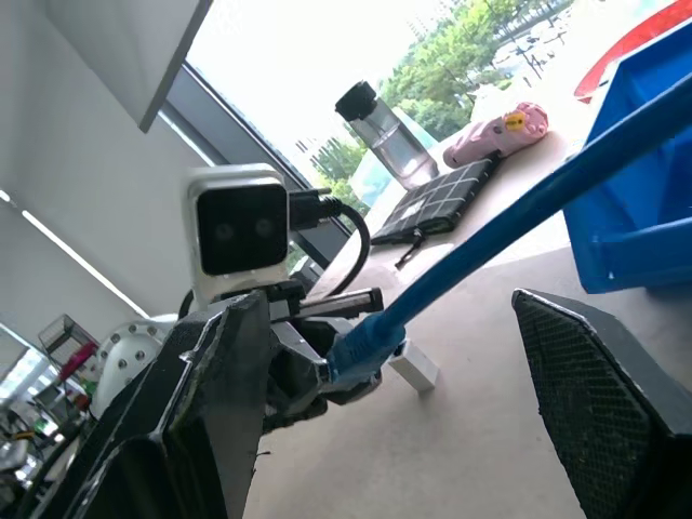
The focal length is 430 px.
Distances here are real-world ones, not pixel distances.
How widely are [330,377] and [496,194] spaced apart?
0.413m

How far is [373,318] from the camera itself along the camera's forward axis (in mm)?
111

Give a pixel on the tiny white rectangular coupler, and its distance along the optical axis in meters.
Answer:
[411, 366], 0.304 meters

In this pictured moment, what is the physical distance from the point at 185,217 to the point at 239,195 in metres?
0.026

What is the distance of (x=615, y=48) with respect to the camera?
444mm

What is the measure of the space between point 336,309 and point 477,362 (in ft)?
0.448

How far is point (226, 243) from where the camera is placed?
0.201 meters

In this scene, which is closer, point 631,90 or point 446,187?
point 631,90

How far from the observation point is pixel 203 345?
0.230 ft

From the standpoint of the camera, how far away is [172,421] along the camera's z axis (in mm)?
59

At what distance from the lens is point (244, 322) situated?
8.3cm

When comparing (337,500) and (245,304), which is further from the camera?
(337,500)

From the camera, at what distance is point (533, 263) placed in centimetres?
32.7

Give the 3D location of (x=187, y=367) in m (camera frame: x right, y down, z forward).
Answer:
(-0.024, 0.017, 0.066)

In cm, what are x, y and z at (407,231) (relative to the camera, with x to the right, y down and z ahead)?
(9.1, -3.8, 59.0)

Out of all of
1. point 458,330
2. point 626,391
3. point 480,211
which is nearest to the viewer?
point 626,391

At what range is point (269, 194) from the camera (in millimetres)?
201

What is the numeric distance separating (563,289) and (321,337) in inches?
7.03
